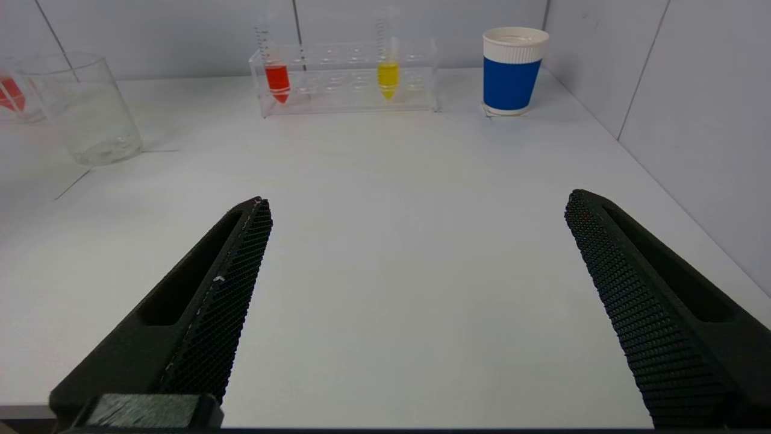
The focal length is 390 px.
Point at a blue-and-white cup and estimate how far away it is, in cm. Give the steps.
Location: (515, 44)
Edges: (515, 27), (515, 114)
Size in pixels = 114 - 27 = 87 px
Physical size ≈ 10.7 cm
Distance from the camera = focal length * physical size / size in pixels = 390 * 10.7 / 87 = 48.0 cm
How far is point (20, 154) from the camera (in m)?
0.472
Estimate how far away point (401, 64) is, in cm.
66.0
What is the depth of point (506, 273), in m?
0.291
